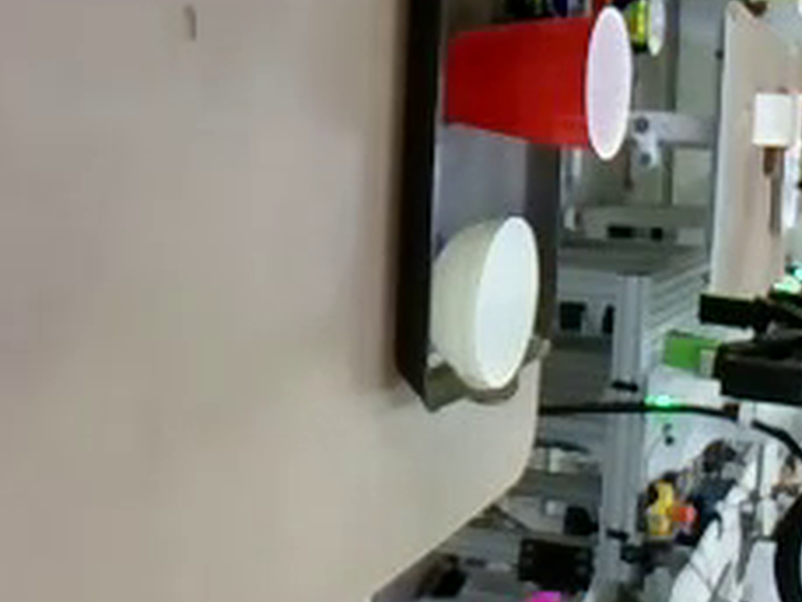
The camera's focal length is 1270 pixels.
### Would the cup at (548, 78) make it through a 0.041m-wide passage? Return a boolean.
False

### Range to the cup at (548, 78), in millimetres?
795mm or so.

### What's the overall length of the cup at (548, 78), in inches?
5.0in or so.

